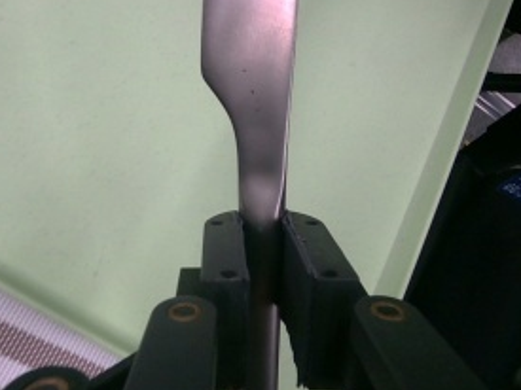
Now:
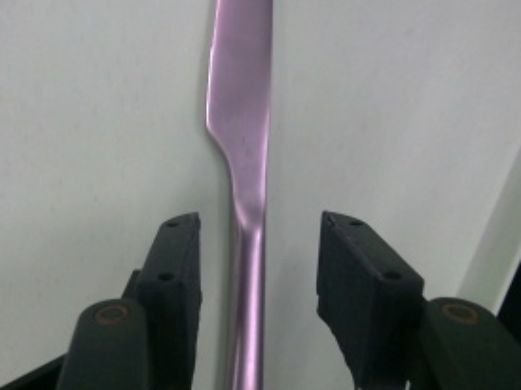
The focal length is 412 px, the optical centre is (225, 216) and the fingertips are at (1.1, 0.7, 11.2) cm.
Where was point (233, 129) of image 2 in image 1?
[239, 78]
